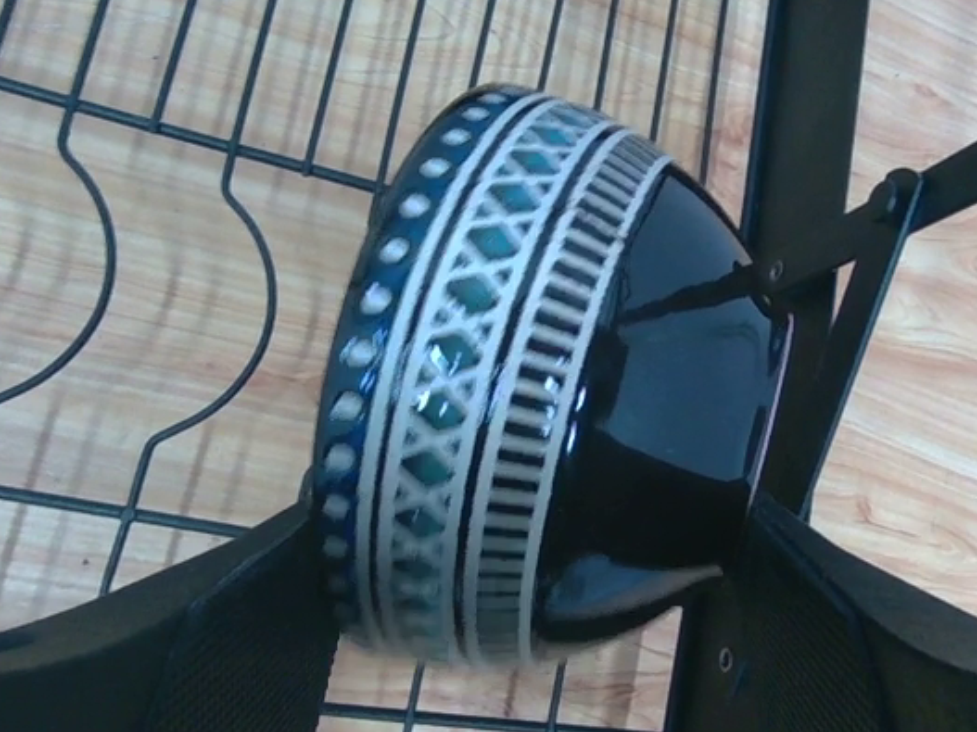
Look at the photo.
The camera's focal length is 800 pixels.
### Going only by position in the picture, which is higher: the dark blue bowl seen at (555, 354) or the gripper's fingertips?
The dark blue bowl seen at (555, 354).

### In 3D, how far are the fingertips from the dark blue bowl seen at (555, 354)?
Roughly 56 millimetres.

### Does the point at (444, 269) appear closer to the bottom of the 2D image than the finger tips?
No.

